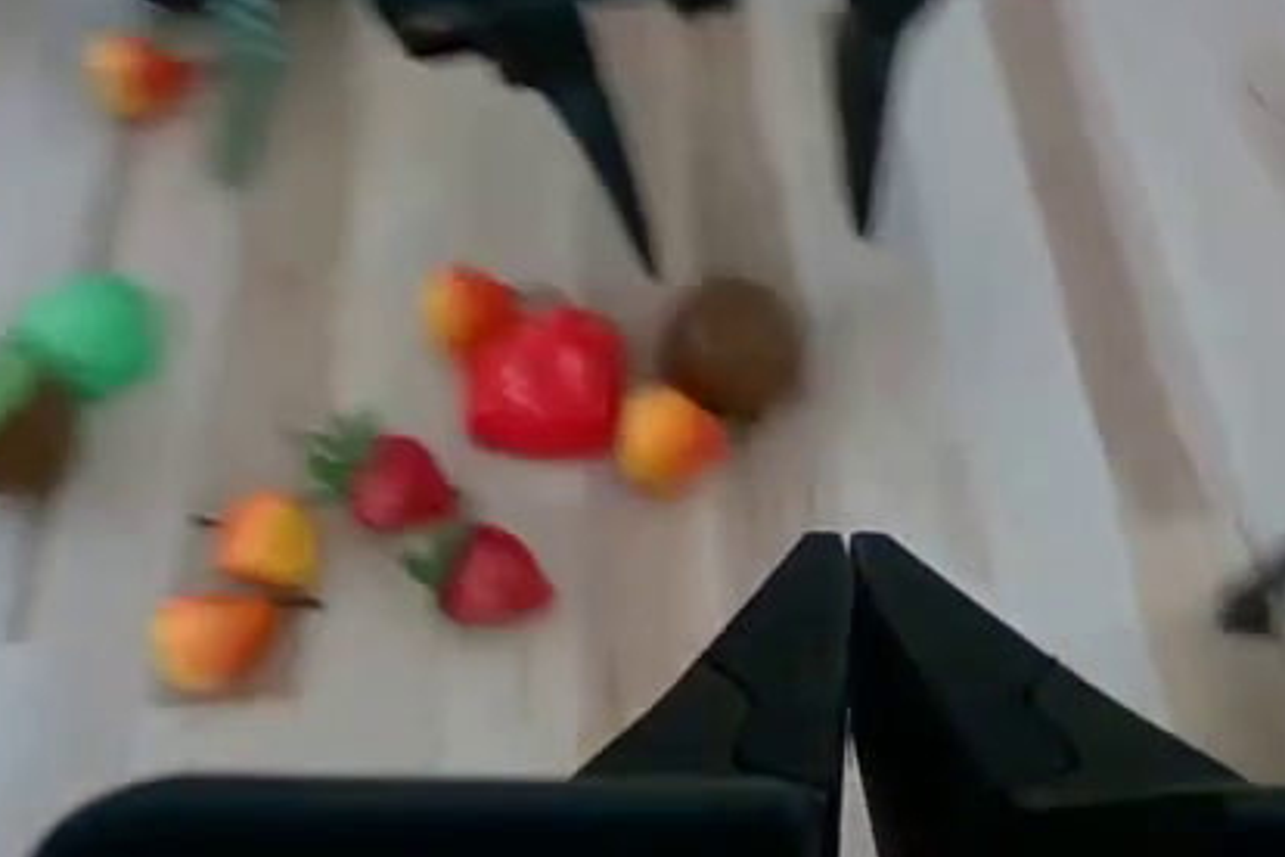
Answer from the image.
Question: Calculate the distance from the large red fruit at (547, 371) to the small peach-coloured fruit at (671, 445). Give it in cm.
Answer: 5.1 centimetres

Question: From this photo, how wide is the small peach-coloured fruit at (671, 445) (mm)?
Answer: 32 millimetres

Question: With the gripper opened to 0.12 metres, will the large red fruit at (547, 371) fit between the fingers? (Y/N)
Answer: Y

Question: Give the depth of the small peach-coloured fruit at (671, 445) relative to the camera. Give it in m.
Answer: 0.319 metres

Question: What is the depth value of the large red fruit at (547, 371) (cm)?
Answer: 33.4 centimetres

